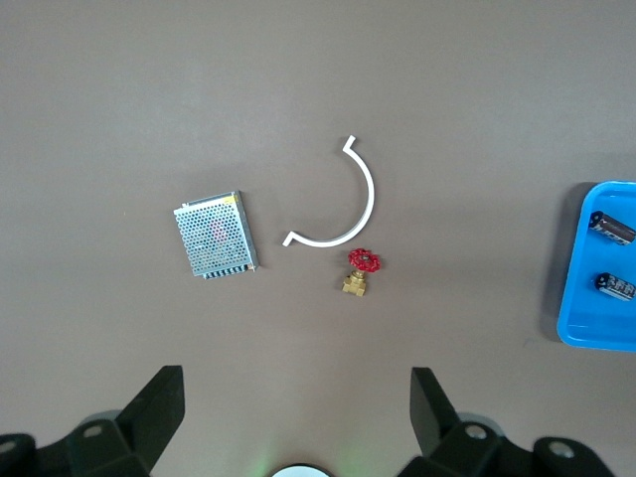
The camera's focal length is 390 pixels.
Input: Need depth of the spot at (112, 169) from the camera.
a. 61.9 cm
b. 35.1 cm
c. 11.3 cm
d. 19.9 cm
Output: a
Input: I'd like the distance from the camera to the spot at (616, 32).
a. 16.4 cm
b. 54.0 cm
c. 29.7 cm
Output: b
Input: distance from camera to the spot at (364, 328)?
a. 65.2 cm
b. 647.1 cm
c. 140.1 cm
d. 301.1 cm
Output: a
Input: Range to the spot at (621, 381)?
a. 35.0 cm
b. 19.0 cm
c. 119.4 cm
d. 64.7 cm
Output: d
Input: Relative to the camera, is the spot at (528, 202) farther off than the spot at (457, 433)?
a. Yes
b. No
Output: a
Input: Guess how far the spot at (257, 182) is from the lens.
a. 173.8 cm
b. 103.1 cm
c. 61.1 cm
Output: c
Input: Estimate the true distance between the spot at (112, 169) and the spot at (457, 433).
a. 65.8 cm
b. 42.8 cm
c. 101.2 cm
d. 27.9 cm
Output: a
